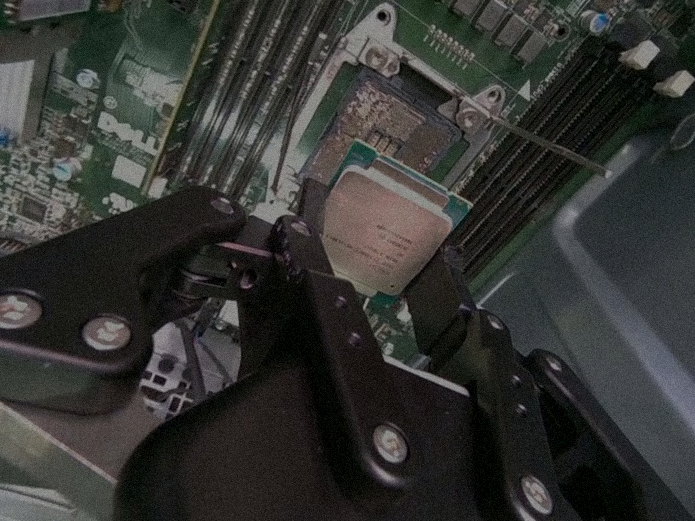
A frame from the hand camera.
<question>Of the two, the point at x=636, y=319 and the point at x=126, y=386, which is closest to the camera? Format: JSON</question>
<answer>{"value": "point at x=126, y=386"}</answer>
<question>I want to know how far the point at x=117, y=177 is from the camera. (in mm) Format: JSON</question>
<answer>{"value_mm": 203}</answer>
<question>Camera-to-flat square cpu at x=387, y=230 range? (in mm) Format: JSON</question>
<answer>{"value_mm": 144}</answer>
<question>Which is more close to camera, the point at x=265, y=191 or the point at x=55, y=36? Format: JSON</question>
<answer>{"value": "point at x=55, y=36"}</answer>
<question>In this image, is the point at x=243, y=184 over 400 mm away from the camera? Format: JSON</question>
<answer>{"value": false}</answer>
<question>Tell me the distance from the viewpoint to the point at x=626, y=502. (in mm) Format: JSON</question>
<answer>{"value_mm": 83}</answer>
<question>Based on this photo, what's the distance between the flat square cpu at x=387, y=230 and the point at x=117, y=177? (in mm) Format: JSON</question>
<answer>{"value_mm": 140}</answer>
